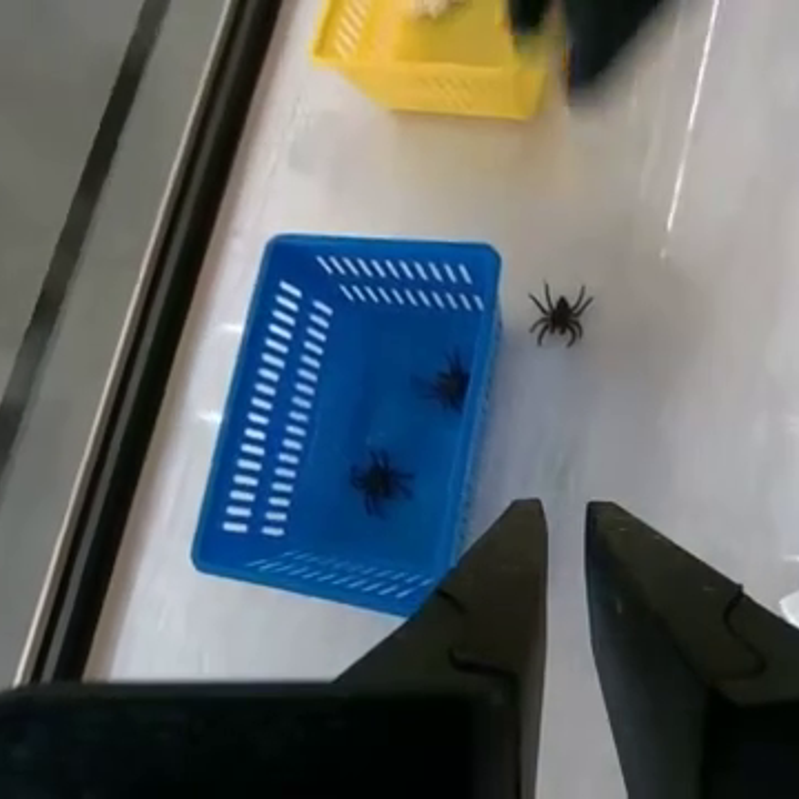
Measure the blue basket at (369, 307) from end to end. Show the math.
True size ≈ 15.3 cm
Edges: (315, 596), (394, 241)
Size in the image = sqrt((394 - 315)^2 + (596 - 241)^2) = 364 px
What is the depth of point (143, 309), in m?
0.394
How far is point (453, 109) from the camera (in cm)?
36.9
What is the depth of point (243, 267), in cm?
40.0
